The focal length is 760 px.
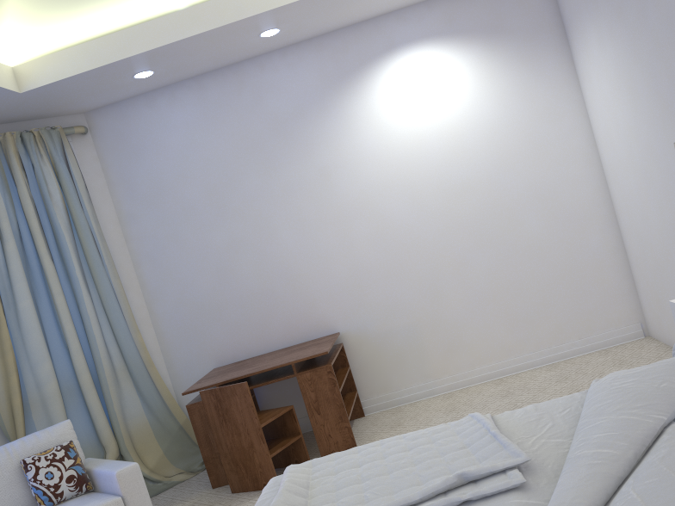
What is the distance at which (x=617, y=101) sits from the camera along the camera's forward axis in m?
4.23

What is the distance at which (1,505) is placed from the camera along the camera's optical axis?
11.9 feet

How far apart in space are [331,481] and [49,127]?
3.76 metres

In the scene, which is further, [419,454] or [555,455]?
[419,454]

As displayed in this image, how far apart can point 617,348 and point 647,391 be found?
9.96 feet

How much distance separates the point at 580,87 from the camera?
4.91 metres

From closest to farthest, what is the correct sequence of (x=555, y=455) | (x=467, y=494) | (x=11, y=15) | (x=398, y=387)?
(x=467, y=494) → (x=555, y=455) → (x=11, y=15) → (x=398, y=387)

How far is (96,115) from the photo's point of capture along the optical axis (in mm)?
5215

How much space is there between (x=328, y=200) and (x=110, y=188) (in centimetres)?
148

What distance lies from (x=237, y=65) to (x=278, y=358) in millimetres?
1948

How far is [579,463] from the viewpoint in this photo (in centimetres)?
167

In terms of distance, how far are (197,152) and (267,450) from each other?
2117 millimetres

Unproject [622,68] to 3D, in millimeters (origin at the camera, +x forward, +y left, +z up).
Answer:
(4006, -1493, 968)

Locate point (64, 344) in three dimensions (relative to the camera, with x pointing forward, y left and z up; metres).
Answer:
(4.80, 1.71, -0.57)

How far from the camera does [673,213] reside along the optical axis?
3832mm

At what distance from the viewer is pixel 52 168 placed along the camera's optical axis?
4928 millimetres

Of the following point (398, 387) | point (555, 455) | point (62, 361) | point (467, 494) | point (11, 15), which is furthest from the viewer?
point (398, 387)

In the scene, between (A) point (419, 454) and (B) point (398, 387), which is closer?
(A) point (419, 454)

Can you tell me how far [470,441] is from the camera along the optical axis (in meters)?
2.09

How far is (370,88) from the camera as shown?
5.03 meters

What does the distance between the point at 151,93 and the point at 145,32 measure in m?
0.90

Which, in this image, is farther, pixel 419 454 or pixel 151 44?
pixel 151 44

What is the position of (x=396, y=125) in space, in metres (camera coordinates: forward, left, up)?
(5.03, -0.39, 0.84)
